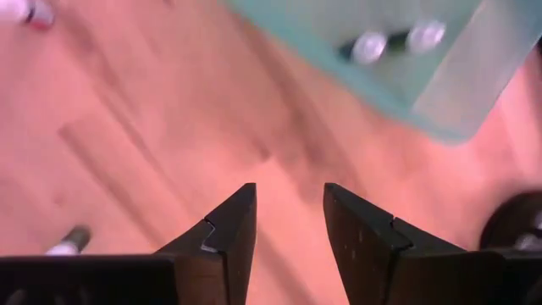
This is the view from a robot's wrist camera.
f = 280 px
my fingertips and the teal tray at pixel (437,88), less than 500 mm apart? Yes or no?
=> Yes.
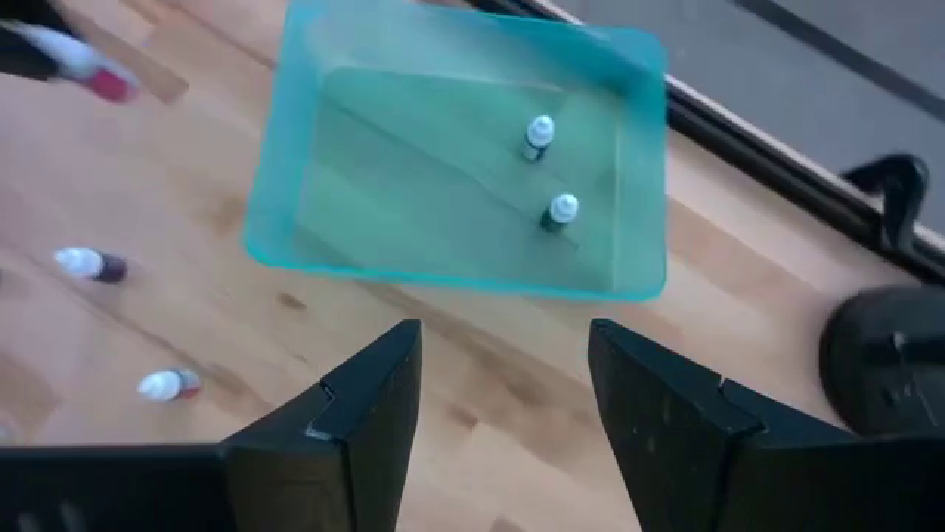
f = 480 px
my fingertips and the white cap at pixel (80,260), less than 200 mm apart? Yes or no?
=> No.
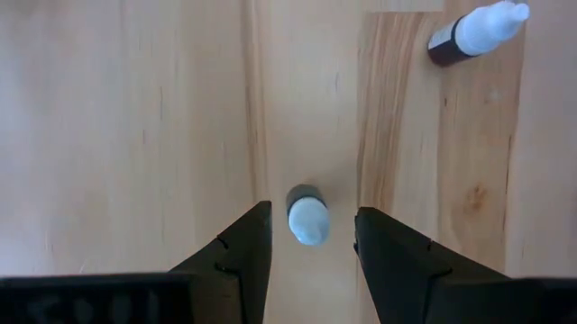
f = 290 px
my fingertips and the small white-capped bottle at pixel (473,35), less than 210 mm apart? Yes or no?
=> Yes.
